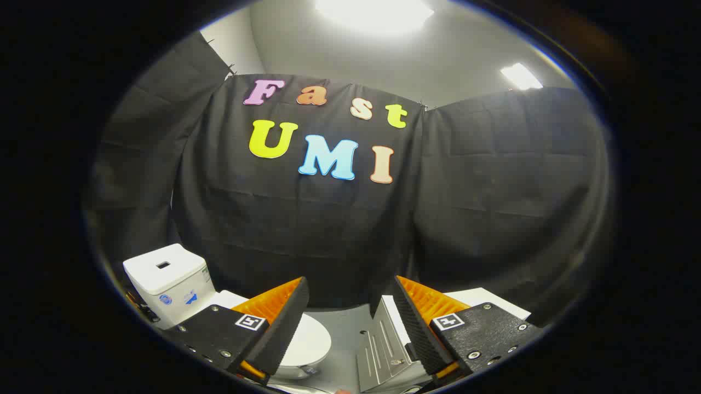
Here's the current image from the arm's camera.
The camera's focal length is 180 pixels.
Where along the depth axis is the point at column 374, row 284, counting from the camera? 126.9 cm.
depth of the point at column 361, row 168 118.6 cm.
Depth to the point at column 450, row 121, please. 107.8 cm.
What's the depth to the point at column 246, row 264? 94.7 cm.
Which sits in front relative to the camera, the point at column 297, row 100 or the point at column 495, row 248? The point at column 495, row 248.
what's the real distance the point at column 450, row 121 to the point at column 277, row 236 152.1 cm.
